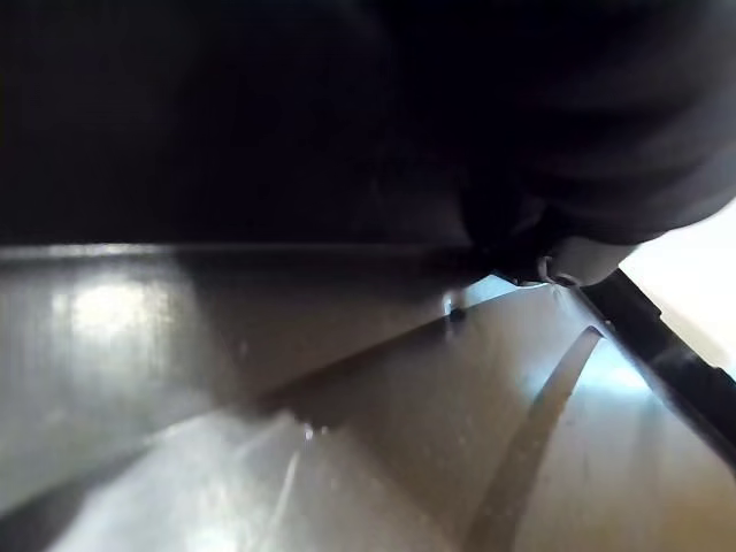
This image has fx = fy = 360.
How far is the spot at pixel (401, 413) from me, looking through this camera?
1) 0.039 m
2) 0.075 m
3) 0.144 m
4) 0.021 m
2
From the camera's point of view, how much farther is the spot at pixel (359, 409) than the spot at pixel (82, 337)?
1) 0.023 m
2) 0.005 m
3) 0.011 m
1
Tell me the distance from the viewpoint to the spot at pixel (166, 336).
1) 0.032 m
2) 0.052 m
2
